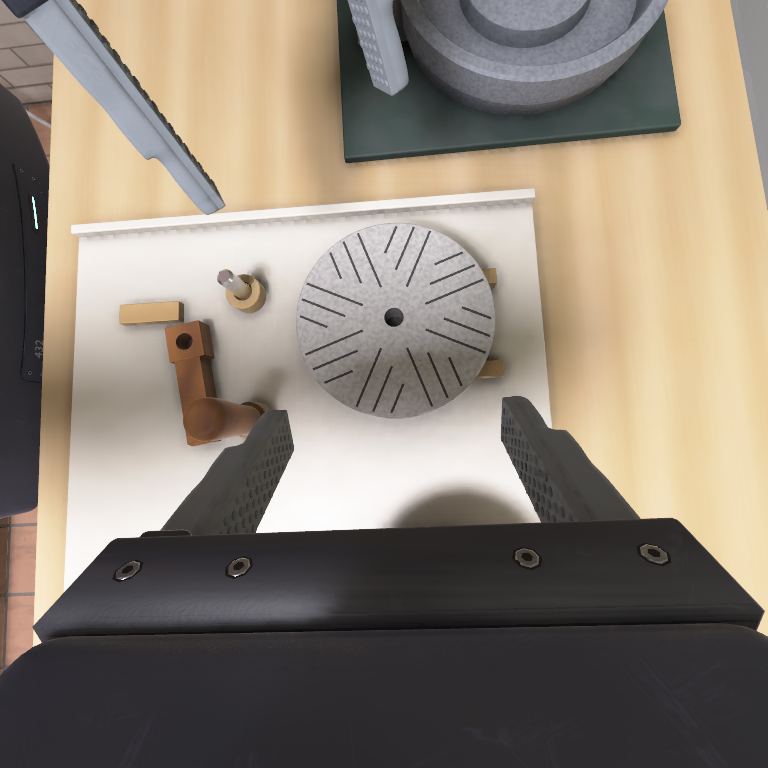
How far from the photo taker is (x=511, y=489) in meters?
0.282

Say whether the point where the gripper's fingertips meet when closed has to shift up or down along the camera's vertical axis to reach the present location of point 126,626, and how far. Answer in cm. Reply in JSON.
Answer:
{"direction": "down", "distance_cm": 2.1}

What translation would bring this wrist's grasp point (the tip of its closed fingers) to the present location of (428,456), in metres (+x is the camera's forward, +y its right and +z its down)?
(0.126, 0.029, 0.038)

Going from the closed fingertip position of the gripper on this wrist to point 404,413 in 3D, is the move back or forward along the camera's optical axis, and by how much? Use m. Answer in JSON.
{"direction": "forward", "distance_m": 0.078}

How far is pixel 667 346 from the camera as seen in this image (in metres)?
0.293

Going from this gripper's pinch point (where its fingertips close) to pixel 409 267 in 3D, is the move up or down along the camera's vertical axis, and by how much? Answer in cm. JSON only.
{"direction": "up", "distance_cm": 9.3}

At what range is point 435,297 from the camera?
24.8 cm

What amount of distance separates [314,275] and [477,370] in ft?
0.405

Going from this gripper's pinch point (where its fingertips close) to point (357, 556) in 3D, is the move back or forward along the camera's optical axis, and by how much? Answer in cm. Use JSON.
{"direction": "back", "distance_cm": 9.4}

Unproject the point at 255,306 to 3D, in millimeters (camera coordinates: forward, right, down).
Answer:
(301, -101, -61)

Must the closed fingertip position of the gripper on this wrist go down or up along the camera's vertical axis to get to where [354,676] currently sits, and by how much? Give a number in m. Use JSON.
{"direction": "down", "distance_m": 0.021}

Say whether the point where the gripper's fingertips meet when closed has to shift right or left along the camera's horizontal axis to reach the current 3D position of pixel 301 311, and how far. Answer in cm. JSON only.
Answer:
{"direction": "left", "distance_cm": 5.9}

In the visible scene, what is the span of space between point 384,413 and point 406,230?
0.122 meters

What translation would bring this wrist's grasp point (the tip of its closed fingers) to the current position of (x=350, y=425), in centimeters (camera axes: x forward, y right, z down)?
(13.2, -3.0, 1.5)

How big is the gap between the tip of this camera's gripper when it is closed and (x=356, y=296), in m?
0.118

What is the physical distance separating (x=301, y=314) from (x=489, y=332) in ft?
0.401

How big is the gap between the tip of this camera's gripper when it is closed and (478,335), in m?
0.109

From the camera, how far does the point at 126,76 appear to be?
0.130 metres

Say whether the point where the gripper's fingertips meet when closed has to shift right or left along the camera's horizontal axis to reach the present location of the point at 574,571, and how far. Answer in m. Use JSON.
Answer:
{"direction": "right", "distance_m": 0.026}

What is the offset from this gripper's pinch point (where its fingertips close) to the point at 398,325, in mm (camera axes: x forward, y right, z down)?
(105, 6, -58)
